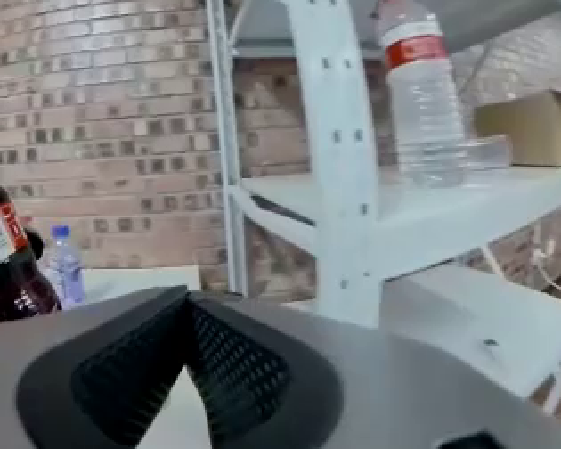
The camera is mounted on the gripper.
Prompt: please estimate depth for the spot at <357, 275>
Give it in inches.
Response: 9.7 in

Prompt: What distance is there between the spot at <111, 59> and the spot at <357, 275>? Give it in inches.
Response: 34.5 in

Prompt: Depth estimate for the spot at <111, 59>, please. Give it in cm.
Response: 61.5 cm

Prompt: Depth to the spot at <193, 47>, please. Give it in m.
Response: 0.695 m

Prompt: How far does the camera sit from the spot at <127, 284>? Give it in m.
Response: 0.697 m

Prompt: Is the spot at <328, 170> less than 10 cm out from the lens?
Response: no

